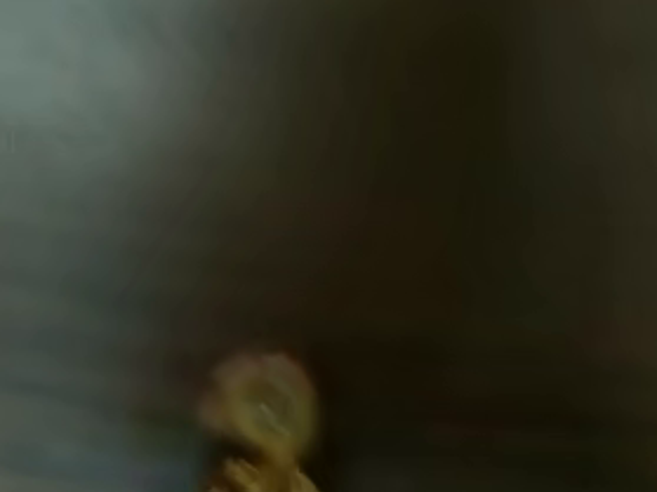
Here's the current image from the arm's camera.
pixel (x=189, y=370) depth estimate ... 4.5 inches
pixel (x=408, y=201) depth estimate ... 4.4 inches
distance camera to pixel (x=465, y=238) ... 4.4 inches
